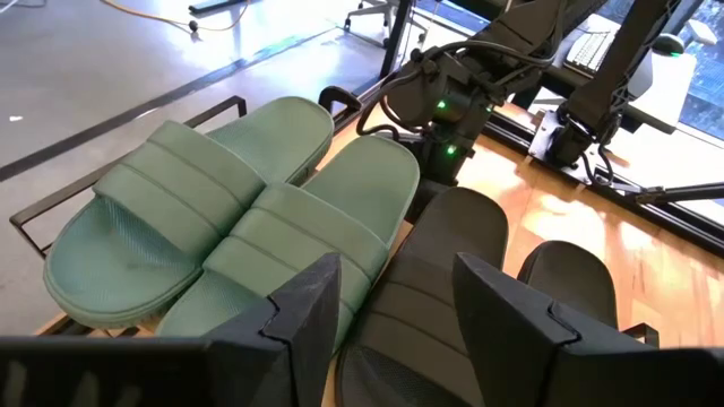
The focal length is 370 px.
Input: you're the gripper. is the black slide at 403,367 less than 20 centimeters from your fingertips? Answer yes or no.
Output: yes
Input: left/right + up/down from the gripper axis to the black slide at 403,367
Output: right: 1.0 centimeters and down: 9.0 centimeters
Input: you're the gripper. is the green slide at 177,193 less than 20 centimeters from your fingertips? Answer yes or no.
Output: yes
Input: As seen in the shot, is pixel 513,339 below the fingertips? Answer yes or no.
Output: yes
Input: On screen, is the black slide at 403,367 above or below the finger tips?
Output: below
